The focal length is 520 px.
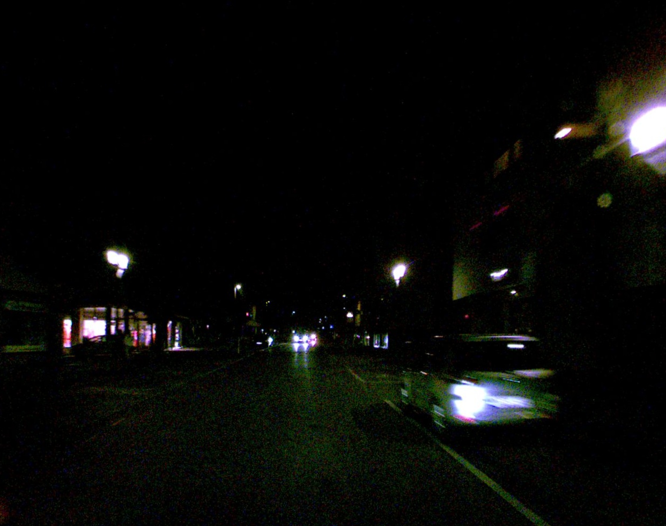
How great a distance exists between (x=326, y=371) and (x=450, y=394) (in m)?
14.5

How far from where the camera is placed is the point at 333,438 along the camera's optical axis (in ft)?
24.0

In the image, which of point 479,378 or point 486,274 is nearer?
point 479,378

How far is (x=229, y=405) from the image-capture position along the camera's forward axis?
10.9 meters

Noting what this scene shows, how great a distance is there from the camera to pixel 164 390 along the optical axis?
13692 millimetres

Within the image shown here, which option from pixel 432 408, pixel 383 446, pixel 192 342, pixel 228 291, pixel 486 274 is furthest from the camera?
pixel 228 291

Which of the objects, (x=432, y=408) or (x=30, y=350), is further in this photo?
(x=30, y=350)

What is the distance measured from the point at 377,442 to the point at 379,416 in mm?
2212

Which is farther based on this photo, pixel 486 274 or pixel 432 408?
pixel 486 274

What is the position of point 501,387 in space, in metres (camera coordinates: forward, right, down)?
(7.06, 2.26, 1.69)

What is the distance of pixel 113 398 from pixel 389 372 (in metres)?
11.3

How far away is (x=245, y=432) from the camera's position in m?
7.75

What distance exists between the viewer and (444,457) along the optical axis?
639cm

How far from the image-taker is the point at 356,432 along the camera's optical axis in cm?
793

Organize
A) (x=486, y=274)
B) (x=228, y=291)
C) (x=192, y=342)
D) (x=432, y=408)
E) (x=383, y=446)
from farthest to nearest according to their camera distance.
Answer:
(x=228, y=291), (x=192, y=342), (x=486, y=274), (x=432, y=408), (x=383, y=446)

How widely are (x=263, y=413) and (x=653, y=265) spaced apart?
342 inches

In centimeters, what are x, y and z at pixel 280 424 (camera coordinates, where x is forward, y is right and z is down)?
(858, -91, 274)

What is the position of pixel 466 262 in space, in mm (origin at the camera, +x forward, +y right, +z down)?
(24174, 5938, 140)

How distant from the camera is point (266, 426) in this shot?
8.34m

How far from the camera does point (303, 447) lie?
262 inches

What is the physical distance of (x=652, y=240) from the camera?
11.6 meters

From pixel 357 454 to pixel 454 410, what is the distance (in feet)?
5.13

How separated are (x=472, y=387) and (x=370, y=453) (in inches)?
67.3
